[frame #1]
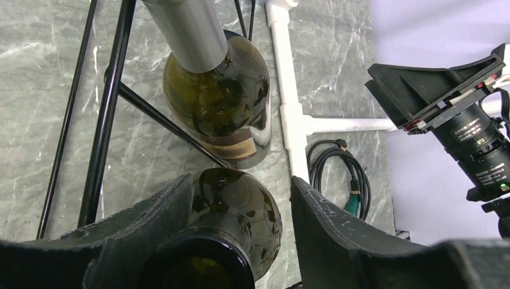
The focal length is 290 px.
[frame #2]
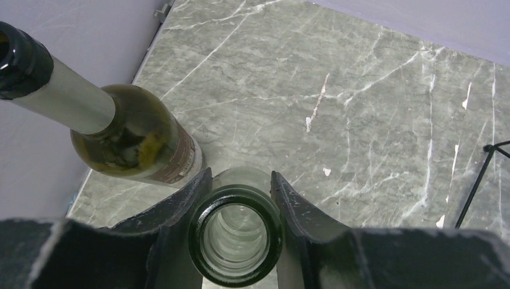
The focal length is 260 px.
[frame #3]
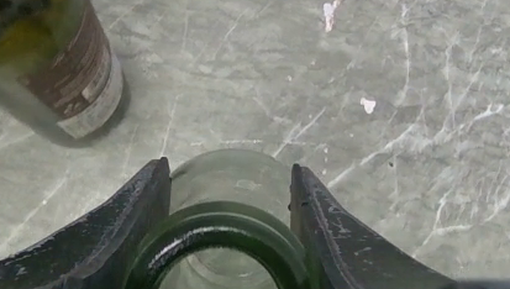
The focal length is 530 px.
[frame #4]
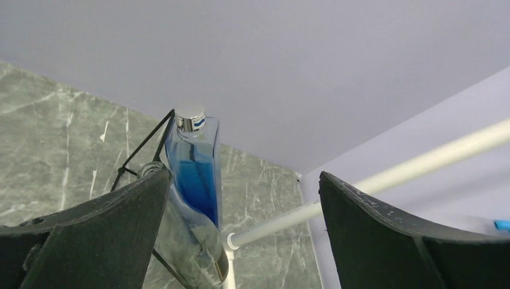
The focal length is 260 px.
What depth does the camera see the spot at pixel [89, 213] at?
3.3 in
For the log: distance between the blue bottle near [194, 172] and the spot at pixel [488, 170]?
25.5 in
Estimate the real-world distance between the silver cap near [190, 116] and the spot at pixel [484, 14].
23.0 in
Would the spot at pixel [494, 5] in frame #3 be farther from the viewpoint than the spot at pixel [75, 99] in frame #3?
yes
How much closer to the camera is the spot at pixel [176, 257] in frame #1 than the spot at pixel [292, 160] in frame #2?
11.7 in
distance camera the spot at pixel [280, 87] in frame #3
15.7 in
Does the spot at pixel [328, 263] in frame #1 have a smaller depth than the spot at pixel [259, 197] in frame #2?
yes
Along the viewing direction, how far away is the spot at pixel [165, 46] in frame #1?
13.7 in
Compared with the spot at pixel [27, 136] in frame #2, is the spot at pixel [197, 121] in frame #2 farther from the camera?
yes
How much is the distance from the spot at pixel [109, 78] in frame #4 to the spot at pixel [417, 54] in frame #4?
24.9 in
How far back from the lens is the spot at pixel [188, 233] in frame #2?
3.4 in
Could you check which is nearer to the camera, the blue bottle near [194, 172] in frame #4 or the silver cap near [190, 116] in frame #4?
the silver cap
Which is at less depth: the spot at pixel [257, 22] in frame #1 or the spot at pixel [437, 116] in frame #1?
the spot at pixel [437, 116] in frame #1
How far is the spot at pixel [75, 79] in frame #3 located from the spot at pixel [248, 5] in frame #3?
7.4 in
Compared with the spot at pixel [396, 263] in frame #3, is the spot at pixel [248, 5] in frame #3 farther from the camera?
yes
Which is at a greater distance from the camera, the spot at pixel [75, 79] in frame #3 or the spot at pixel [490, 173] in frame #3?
the spot at pixel [490, 173] in frame #3
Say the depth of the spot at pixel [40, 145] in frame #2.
12.2 in
